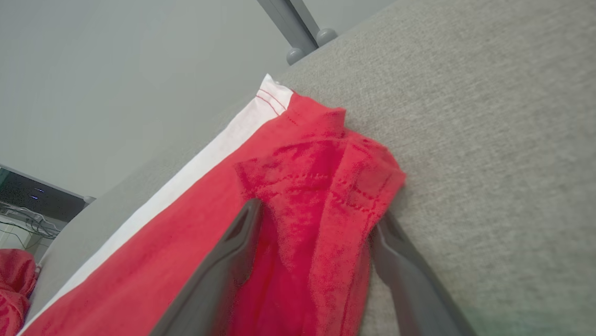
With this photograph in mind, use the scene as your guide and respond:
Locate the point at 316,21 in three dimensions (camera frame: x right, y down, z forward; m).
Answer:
(0.034, -0.264, 0.474)

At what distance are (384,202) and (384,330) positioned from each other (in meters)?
0.037

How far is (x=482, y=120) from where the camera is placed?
0.085 meters

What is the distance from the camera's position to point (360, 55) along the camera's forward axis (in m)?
0.157

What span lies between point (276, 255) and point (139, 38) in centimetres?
57.4

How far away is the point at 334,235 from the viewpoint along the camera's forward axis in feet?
0.270

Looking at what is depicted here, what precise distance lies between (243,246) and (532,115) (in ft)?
0.323

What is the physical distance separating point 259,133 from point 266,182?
0.057 metres

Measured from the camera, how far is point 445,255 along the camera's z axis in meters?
0.070

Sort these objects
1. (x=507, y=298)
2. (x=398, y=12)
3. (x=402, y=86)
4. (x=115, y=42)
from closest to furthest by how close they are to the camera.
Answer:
(x=507, y=298)
(x=402, y=86)
(x=398, y=12)
(x=115, y=42)

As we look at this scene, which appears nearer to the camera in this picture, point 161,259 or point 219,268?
point 219,268

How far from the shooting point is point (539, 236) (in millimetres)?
59

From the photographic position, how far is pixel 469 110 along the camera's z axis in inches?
3.55

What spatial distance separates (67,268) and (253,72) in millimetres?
449

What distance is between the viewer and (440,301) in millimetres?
57

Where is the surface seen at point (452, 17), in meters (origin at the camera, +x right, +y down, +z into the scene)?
(0.076, -0.075, 0.125)

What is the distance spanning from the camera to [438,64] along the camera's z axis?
0.112 meters

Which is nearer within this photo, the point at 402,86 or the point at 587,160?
the point at 587,160

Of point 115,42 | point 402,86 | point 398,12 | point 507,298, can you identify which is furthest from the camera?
point 115,42

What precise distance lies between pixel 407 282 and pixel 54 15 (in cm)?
68.4

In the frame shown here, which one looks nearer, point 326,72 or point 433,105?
point 433,105

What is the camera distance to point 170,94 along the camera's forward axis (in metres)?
0.608

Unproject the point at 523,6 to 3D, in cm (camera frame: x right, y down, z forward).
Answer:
(9.4, -6.8, 10.2)
